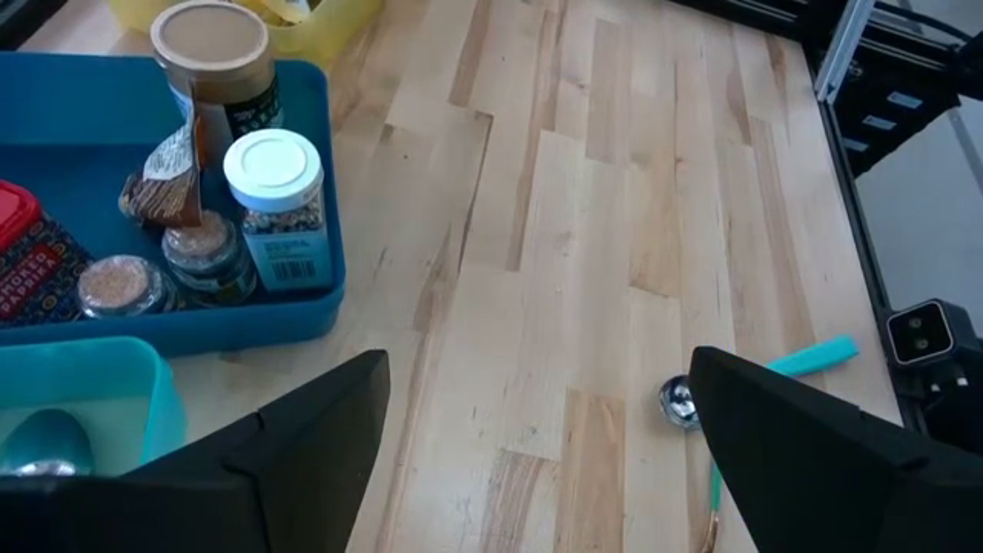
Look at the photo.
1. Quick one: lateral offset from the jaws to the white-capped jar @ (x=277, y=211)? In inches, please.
Should be 4.7 inches to the left.
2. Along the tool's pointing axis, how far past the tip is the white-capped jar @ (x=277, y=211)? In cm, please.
I'd say 14.6 centimeters.
